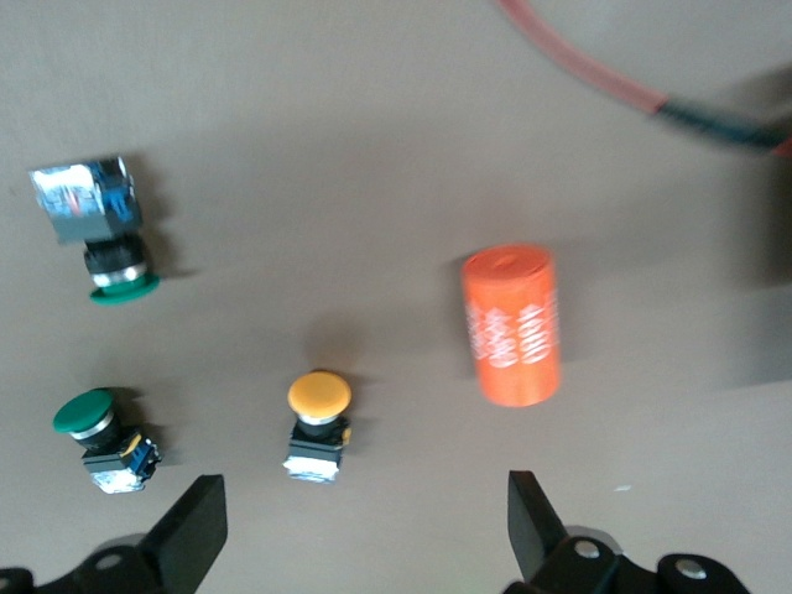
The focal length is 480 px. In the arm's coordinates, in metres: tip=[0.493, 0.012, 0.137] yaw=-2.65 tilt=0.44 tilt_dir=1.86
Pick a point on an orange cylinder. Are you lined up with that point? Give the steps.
Orange cylinder: pixel (507, 279)
Going straight down, the gripper lands at: (404, 285)
Error right in the image ≈ 0.056 m
Error up in the image ≈ 0.026 m
Image right, in the arm's axes = (cos(yaw), sin(yaw)) = (cos(-2.65), sin(-2.65)) = (-0.882, -0.472)
Image up, in the arm's axes = (-sin(yaw), cos(yaw)) = (0.472, -0.882)
Move = error right × image right + error up × image up = 0.056 × (-0.882, -0.472) + 0.026 × (0.472, -0.882) = (-0.037, -0.049) m
Goal = tip + move = (0.493, 0.012) + (-0.037, -0.049) = (0.456, -0.037) m
Distance to move = √((-0.037)² + (-0.049)²) = 0.061 m
Lined up (within 0.02 m)? 0.061 ≥ 0.02, so no
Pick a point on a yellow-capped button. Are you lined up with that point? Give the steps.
Yellow-capped button: pixel (319, 395)
Going straight down, the gripper lands at: (404, 285)
Error right in the image ≈ -0.053 m
Error up in the image ≈ -0.069 m
Image right, in the arm's axes = (cos(yaw), sin(yaw)) = (cos(-2.65), sin(-2.65)) = (-0.882, -0.472)
Image up, in the arm's axes = (-sin(yaw), cos(yaw)) = (0.472, -0.882)
Move = error right × image right + error up × image up = -0.053 × (-0.882, -0.472) + (-0.069) × (0.472, -0.882) = (0.014, 0.086) m
Goal = tip + move = (0.493, 0.012) + (0.014, 0.086) = (0.507, 0.098) m
Distance to move = √(0.014² + 0.086²) = 0.087 m
Lined up (within 0.02 m)? 0.087 ≥ 0.02, so no
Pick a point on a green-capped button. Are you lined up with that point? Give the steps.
Green-capped button: pixel (83, 411)
Going straight down, the gripper lands at: (404, 285)
Error right in the image ≈ -0.225 m
Error up in the image ≈ -0.094 m
Image right, in the arm's axes = (cos(yaw), sin(yaw)) = (cos(-2.65), sin(-2.65)) = (-0.882, -0.472)
Image up, in the arm's axes = (-sin(yaw), cos(yaw)) = (0.472, -0.882)
Move = error right × image right + error up × image up = -0.225 × (-0.882, -0.472) + (-0.094) × (0.472, -0.882) = (0.154, 0.189) m
Goal = tip + move = (0.493, 0.012) + (0.154, 0.189) = (0.647, 0.201) m
Distance to move = √(0.154² + 0.189²) = 0.244 m
Lined up (within 0.02 m)? 0.244 ≥ 0.02, so no
